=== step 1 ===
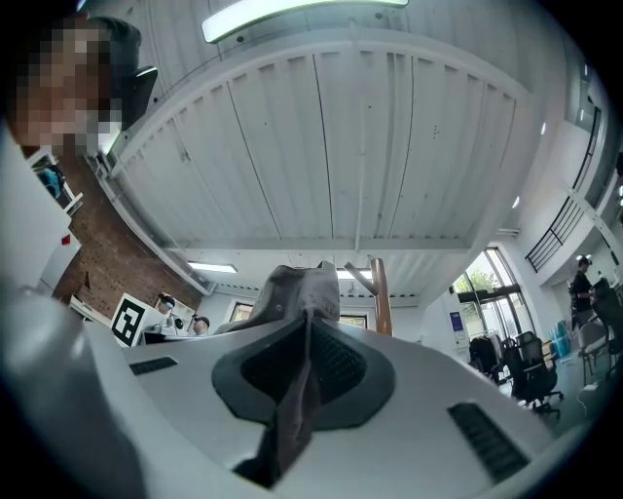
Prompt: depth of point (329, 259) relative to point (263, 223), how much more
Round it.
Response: 38 centimeters.

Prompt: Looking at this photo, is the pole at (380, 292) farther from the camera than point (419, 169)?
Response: Nope.

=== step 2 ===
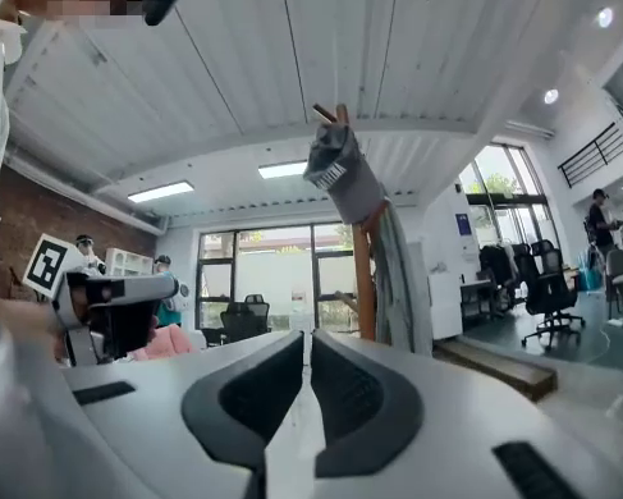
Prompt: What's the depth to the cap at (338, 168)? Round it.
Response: I'd say 38 centimeters.

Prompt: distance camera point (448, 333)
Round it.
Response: It's 256 centimeters away.

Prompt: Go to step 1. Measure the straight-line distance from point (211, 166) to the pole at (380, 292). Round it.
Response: Around 193 centimeters, point to point.

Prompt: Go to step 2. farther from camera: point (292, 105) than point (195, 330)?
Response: Nope.

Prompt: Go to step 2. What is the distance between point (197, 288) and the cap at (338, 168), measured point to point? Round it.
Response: Somewhere around 447 centimeters.

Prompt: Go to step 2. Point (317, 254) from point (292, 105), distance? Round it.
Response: It comes to 264 centimeters.

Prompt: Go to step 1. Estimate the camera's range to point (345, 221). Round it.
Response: 172 centimeters, roughly.

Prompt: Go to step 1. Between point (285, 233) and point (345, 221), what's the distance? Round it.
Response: Looks like 82 centimeters.

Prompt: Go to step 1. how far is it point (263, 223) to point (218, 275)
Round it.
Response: About 259 centimeters apart.

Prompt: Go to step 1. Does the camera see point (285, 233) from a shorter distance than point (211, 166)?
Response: Nope.

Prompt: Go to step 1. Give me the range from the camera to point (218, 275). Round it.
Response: Somewhere near 349 centimeters.

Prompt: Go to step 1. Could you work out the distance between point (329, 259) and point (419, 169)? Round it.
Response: It comes to 169 centimeters.

